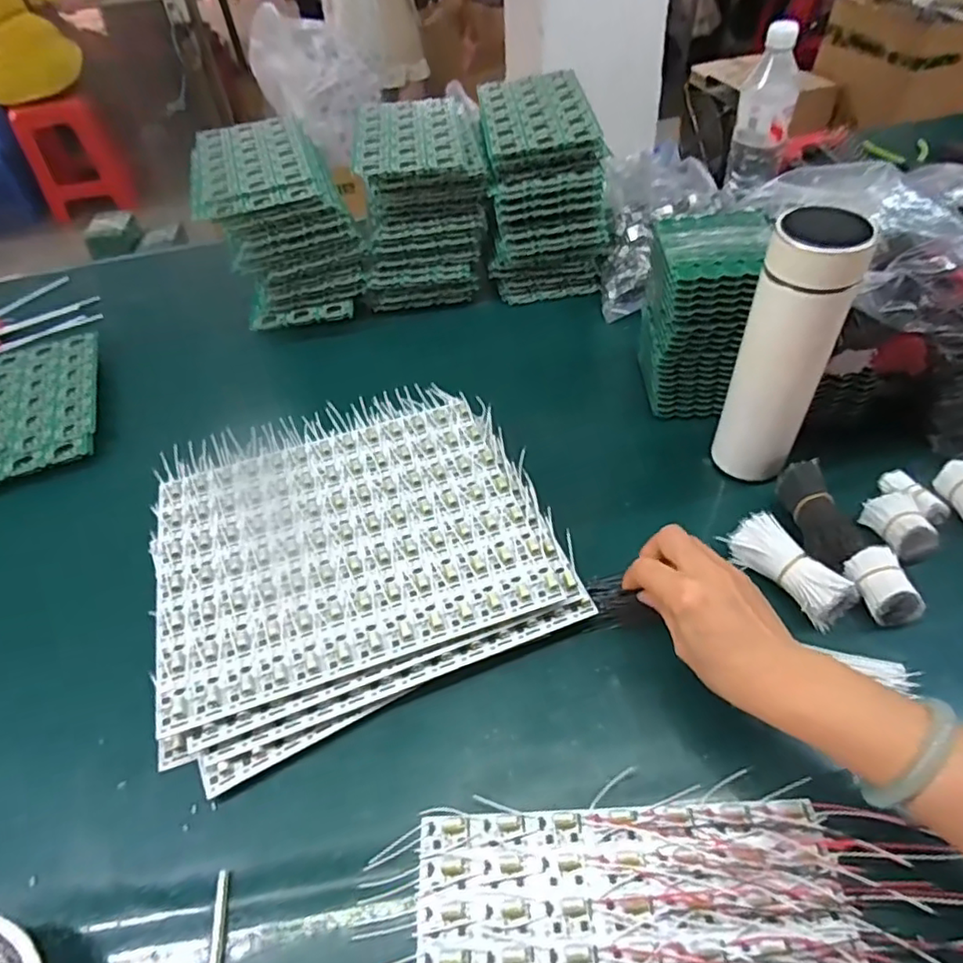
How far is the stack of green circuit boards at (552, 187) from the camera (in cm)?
79.0
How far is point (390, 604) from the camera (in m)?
0.504
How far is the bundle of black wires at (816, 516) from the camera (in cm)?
51.6
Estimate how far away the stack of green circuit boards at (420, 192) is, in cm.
78.5
